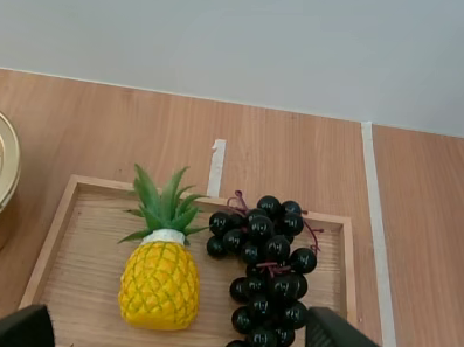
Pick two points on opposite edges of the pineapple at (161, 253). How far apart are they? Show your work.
Physical size ≈ 11.6 cm
Opposite edges: (156, 328), (166, 185)
Size in pixels = √((166 − 156)² + (328 − 185)²) = 143 px
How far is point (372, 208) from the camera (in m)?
0.456
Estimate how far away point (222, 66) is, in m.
0.479
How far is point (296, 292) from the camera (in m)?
0.330
